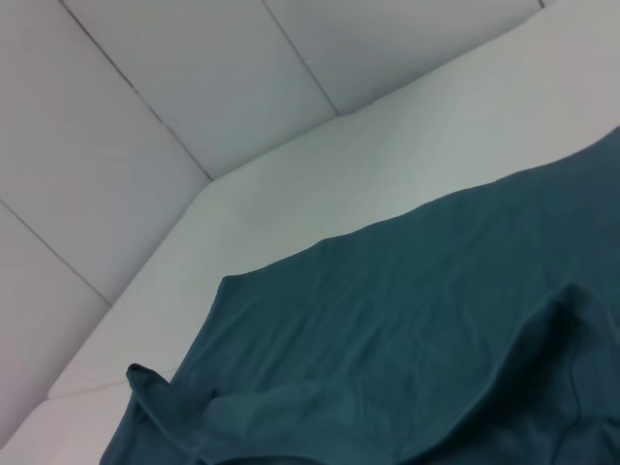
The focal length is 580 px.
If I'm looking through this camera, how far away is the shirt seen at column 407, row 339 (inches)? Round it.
around 19 inches

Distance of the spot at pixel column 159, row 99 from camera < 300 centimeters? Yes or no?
yes

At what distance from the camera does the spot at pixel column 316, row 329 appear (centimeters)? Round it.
around 59 centimeters

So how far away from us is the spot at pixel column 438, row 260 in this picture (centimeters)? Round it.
around 55 centimeters

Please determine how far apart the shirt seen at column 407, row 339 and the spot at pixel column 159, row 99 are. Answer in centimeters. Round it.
around 93 centimeters

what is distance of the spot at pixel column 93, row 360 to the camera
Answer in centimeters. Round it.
around 92 centimeters

